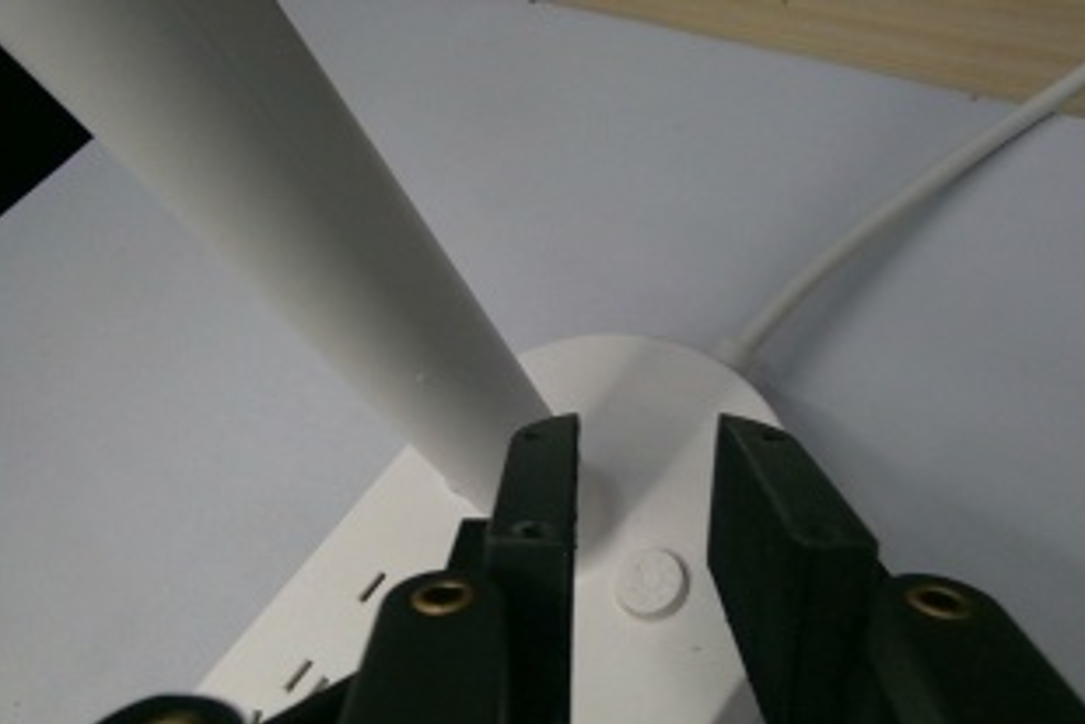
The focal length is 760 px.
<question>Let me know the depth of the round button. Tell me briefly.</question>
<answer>It's 14.8 cm away.</answer>
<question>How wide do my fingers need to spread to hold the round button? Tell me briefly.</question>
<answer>Around 1.4 cm, I'd say.</answer>
